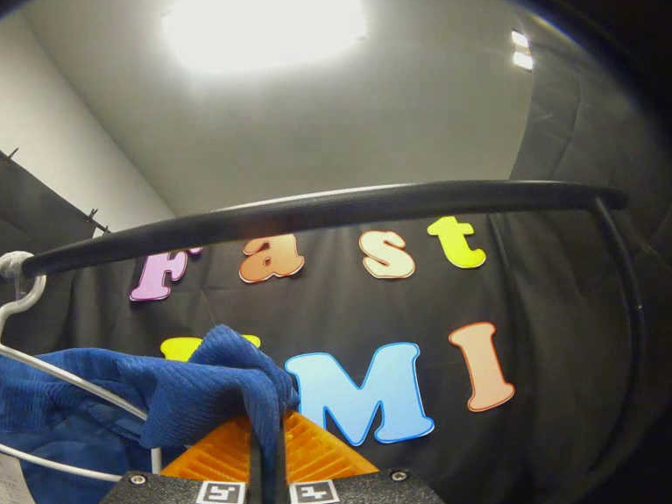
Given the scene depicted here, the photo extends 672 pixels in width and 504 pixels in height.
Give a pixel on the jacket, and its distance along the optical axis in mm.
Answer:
(81, 393), 104 mm

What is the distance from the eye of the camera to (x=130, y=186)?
171.2cm

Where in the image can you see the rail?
[317,209]

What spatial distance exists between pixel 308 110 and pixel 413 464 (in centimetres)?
215.4

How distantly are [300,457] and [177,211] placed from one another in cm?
291.2

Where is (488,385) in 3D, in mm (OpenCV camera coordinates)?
(444, 377, 599)

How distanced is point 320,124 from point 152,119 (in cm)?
122.6

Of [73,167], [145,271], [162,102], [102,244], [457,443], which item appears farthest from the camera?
[162,102]

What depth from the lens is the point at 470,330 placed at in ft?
2.37

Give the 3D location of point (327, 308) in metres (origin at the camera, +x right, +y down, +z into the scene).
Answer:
(-0.022, 0.186, 0.801)

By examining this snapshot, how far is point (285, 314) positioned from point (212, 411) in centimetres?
71.8

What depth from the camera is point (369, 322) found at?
0.76 meters

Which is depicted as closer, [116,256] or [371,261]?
[116,256]

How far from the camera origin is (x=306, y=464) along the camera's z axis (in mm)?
77

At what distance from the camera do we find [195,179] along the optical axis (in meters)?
2.17

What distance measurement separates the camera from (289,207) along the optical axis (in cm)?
11.9

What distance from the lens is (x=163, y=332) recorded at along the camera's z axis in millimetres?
735

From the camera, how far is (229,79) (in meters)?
1.40

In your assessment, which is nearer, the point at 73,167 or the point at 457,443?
the point at 457,443
